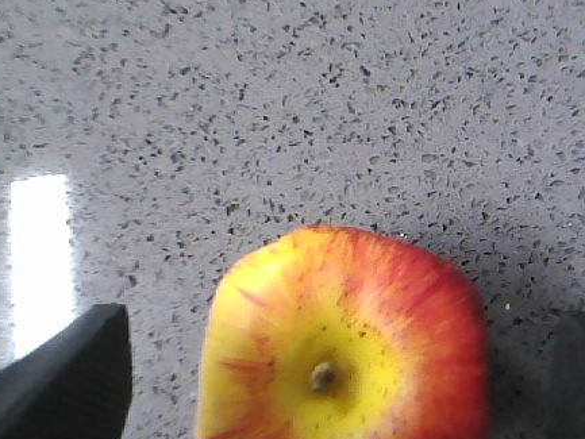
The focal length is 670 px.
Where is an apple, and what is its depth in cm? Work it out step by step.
Pixel: (343, 416)
Edges: (200, 370), (487, 391)
Span in pixels = √((487 - 200)² + (391 - 370)²) = 288 px
True span ≈ 5.7 cm
Distance = focal length × true span / span in pixels = 670 × 5.7 / 288 = 13.3 cm
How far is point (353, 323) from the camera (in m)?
0.130
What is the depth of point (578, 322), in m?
0.107
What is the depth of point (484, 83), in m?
0.201
